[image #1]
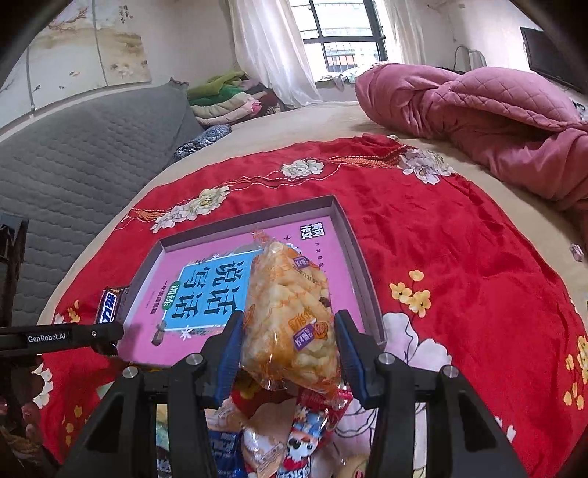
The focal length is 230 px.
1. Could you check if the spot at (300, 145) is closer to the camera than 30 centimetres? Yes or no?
no
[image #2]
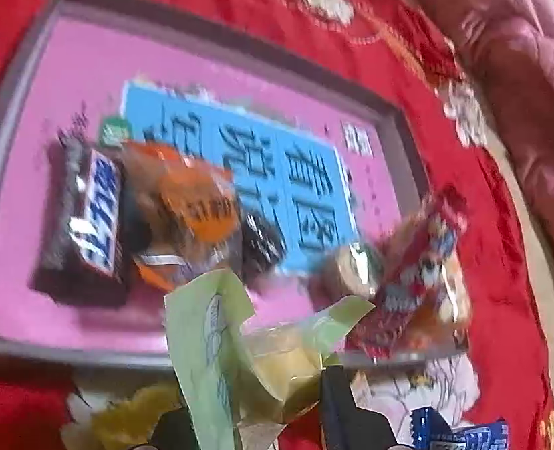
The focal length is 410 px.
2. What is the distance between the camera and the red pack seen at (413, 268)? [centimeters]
I'd estimate 23.4 centimetres.
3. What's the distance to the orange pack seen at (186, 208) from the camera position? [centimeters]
Roughly 17.2 centimetres.
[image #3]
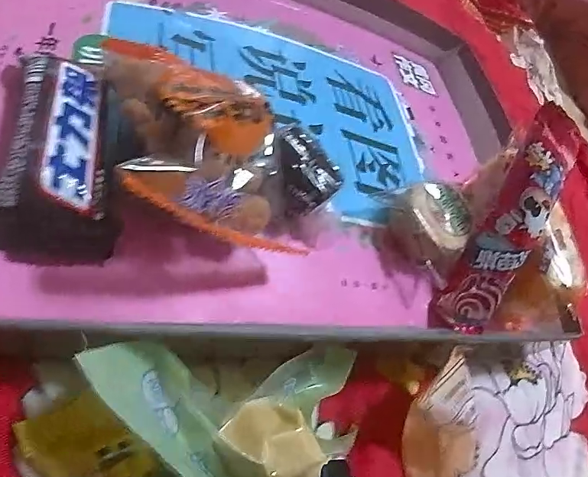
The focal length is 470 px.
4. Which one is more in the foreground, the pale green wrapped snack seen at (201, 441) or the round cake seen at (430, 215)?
The pale green wrapped snack, I think.
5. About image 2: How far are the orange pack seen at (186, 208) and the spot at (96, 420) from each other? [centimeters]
9.3 centimetres
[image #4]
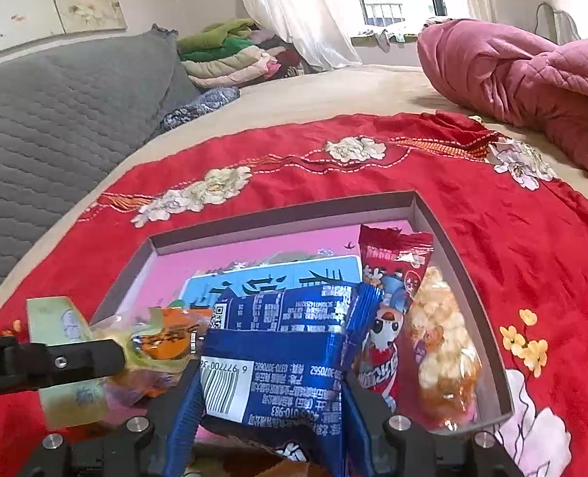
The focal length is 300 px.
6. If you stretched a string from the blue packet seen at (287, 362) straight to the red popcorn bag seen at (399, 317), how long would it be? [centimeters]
The distance is about 6.6 centimetres.
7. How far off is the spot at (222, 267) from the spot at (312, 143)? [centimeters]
31.3 centimetres or so.
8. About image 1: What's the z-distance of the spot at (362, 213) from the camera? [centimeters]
I'd estimate 30.2 centimetres.
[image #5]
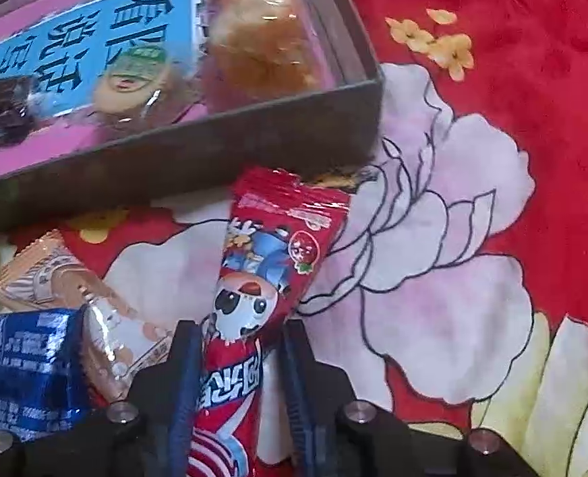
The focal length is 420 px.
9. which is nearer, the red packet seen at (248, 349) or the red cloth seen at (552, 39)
The nearer one is the red packet.
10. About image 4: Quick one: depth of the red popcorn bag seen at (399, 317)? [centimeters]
The depth is 13.0 centimetres.
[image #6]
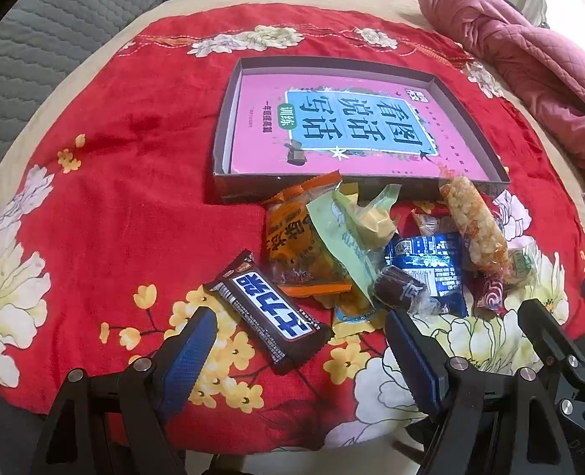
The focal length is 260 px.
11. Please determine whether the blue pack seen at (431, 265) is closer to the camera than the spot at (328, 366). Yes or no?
no
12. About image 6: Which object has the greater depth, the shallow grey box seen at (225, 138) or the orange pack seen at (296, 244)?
the shallow grey box
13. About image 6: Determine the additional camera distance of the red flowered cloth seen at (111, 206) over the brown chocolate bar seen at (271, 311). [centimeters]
My estimate is 4.0 centimetres.
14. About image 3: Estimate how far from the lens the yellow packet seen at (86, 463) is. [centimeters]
Roughly 10.6 centimetres from the viewpoint.
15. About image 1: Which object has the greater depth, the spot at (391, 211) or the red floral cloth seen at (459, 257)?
The spot at (391, 211) is further.
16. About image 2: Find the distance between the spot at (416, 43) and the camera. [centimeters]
About 51.2 centimetres.
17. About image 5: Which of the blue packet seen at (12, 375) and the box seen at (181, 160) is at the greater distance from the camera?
The box sits farther back.
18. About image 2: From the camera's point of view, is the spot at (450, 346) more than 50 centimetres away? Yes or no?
no
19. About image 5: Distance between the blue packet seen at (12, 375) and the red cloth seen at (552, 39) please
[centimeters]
They're about 28.6 centimetres apart.
